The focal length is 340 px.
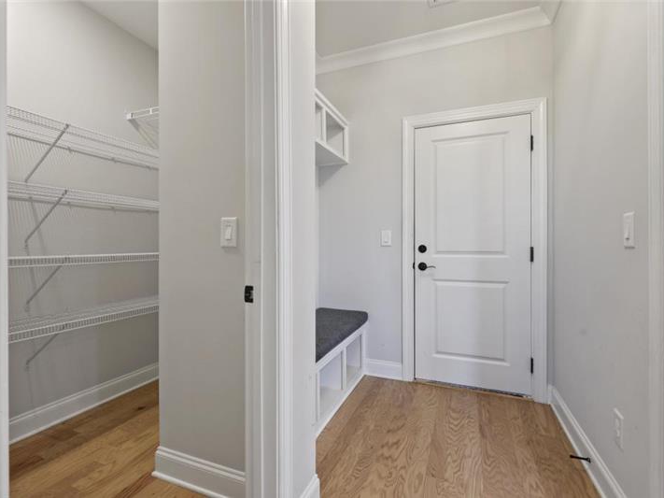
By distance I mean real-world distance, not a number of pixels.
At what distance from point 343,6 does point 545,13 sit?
4.22ft

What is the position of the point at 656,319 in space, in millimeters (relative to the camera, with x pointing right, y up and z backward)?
(969, -209, -1061)

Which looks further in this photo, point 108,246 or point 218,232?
point 108,246

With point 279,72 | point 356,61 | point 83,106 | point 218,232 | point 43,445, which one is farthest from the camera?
point 356,61

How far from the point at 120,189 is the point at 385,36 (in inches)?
85.8

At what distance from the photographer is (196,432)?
1.40 meters

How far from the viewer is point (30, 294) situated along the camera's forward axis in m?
1.79

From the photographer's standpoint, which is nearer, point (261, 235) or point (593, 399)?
point (261, 235)

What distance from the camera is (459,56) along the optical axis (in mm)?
2444

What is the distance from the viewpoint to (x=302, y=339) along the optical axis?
1.26 meters

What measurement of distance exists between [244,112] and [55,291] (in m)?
1.61

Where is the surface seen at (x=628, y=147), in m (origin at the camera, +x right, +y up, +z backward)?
(1.05, 0.36, -1.26)

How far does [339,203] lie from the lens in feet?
9.04

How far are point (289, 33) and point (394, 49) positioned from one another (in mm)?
1730

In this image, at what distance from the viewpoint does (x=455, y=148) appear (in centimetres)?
246

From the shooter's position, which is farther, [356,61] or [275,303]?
[356,61]

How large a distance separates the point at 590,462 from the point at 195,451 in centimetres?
175

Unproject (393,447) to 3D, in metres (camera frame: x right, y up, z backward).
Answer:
(0.31, -1.01, -1.75)

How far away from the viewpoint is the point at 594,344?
1.57 m

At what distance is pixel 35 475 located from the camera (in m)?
1.47

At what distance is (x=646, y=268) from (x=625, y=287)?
184 mm

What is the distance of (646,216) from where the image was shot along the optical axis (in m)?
1.12

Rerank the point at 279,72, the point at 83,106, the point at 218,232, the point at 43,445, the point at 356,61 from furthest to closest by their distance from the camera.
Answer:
the point at 356,61
the point at 83,106
the point at 43,445
the point at 218,232
the point at 279,72
